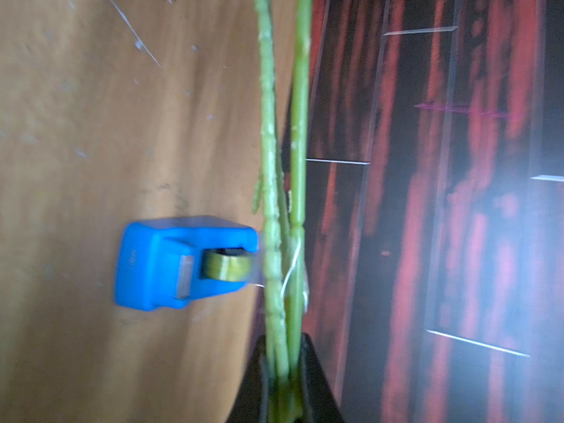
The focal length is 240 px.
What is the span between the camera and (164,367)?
0.210 m

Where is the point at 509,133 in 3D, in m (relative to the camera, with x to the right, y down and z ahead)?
(0.339, -0.109, 0.362)

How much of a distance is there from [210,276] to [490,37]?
541 millimetres

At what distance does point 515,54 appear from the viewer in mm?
378

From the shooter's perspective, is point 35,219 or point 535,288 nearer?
point 35,219

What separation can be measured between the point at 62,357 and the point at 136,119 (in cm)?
13.4

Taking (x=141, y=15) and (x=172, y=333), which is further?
(x=172, y=333)

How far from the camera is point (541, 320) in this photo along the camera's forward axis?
0.317 m

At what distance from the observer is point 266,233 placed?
0.094 meters

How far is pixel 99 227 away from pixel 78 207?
0.017 metres

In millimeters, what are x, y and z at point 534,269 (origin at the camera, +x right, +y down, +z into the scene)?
(341, 73, 329)

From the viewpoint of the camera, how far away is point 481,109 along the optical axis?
37.8 cm

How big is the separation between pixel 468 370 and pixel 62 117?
1.583ft

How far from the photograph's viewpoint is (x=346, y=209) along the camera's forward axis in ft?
1.342

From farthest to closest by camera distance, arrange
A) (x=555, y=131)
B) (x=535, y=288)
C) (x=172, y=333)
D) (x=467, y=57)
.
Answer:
(x=467, y=57)
(x=555, y=131)
(x=535, y=288)
(x=172, y=333)

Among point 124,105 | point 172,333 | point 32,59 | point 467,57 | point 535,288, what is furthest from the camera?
point 467,57

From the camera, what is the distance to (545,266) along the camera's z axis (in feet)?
1.070

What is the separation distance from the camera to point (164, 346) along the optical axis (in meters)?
0.206

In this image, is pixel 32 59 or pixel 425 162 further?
pixel 425 162

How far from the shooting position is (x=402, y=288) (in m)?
0.366

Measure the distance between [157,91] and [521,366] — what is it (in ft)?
1.642

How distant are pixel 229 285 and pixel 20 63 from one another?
180mm

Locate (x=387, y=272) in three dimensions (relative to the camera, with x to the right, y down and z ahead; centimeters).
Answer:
(16.3, 8.8, 37.6)
